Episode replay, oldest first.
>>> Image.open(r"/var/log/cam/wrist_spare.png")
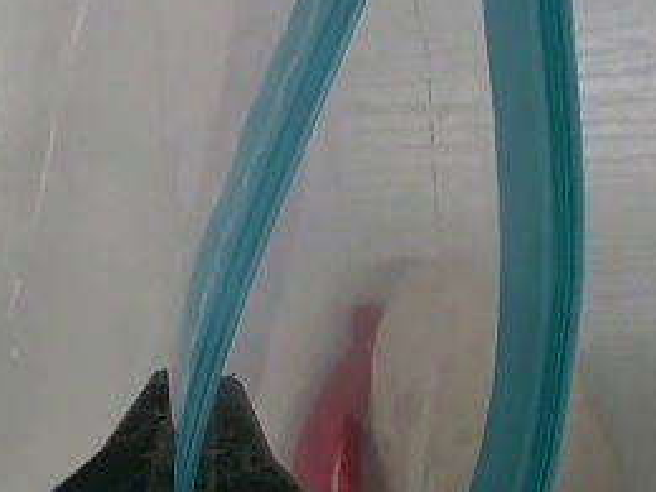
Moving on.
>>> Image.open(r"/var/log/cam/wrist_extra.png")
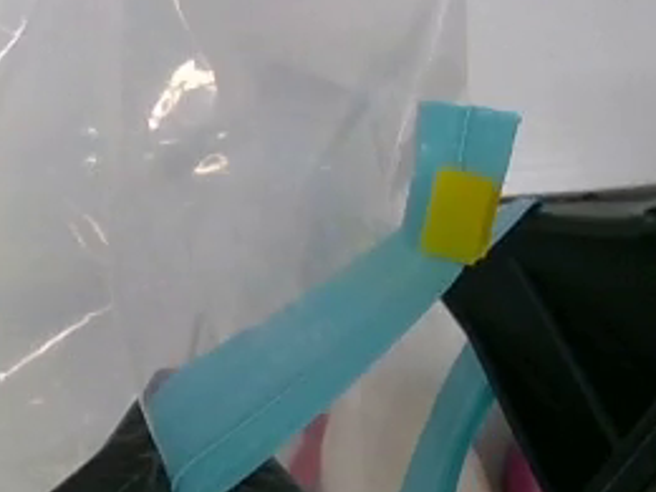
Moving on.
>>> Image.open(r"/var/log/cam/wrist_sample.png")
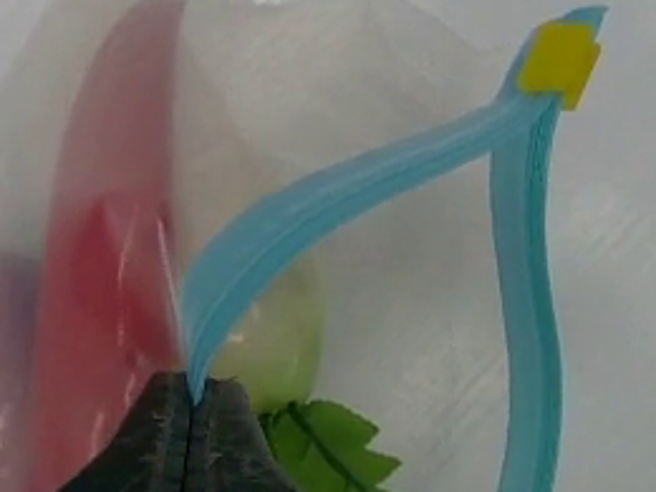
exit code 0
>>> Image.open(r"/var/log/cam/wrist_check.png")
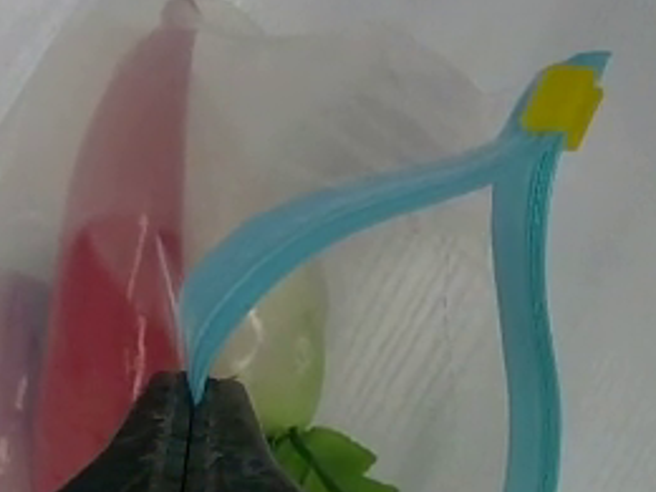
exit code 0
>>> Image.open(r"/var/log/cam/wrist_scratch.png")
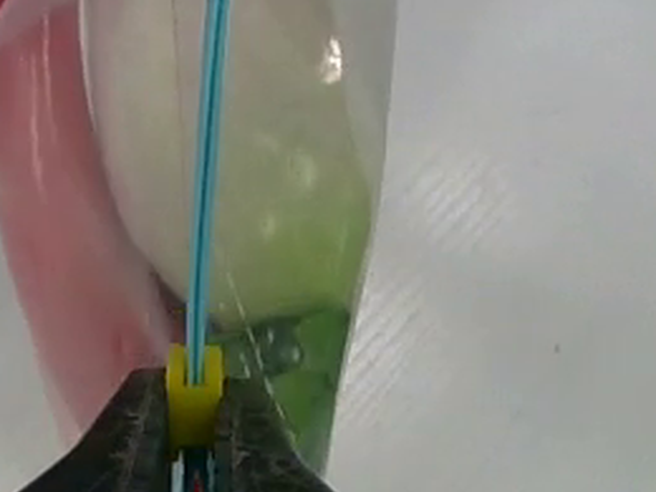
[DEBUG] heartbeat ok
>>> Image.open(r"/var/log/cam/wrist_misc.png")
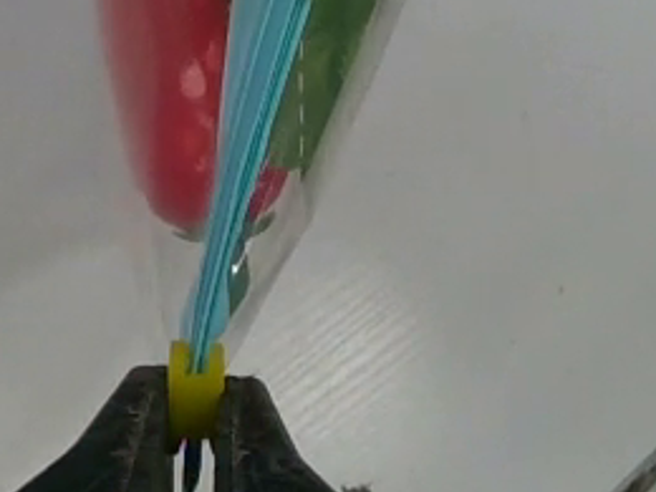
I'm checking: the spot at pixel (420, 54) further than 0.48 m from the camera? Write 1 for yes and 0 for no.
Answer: 0
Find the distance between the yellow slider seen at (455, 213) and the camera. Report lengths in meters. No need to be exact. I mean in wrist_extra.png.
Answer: About 0.16 m
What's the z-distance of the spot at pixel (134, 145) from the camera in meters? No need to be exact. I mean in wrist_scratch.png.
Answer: About 0.18 m
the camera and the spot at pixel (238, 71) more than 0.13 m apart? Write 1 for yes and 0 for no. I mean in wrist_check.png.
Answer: 1
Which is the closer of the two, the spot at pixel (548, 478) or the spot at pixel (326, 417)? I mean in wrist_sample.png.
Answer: The spot at pixel (326, 417)
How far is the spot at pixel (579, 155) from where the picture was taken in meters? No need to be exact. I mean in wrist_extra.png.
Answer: About 0.37 m
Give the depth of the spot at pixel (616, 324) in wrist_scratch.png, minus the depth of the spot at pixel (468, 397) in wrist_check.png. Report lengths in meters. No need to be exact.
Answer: 0.07 m
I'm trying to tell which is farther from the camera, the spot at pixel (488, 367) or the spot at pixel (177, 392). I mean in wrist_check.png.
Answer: The spot at pixel (488, 367)
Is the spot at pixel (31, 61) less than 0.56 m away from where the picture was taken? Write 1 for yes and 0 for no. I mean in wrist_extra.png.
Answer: 1
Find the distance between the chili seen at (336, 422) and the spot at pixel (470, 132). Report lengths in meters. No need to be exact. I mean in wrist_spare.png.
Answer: About 0.09 m
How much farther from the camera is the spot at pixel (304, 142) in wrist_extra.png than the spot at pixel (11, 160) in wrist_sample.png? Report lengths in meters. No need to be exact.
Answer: 0.07 m
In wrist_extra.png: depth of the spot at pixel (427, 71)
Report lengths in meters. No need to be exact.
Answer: About 0.36 m
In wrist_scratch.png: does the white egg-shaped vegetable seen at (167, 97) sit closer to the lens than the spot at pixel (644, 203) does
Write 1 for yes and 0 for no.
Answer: 1
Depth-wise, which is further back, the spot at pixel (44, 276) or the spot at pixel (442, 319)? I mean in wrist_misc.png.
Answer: The spot at pixel (442, 319)
